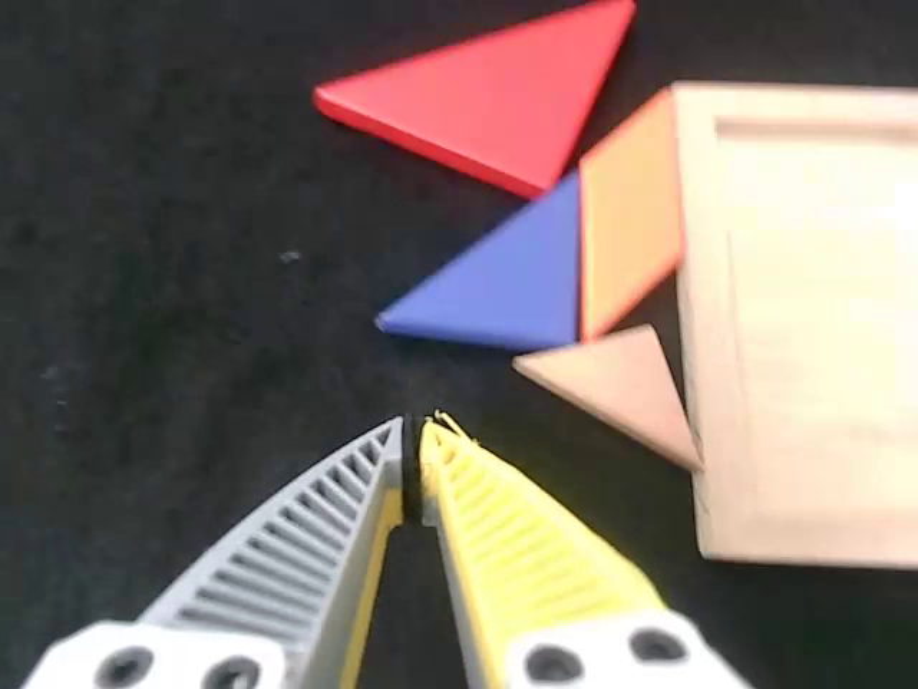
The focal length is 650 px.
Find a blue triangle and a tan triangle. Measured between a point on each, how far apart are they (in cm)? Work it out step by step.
Blue triangle: at (502, 287), depth ~ 15.9 cm
Tan triangle: at (617, 392), depth ~ 15.3 cm
Gap across the image ~ 3.6 cm
Depth gap = 15.9 - 15.3 = 0.6 cm
Total distance = sqrt(gap across the image**2 + depth gap**2) = sqrt(3.6**2 + 0.6**2) = 3.6 cm
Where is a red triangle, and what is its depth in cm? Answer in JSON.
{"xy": [495, 94], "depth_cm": 17.5}
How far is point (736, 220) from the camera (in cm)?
16.9
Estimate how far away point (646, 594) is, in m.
0.08
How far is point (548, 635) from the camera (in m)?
0.07
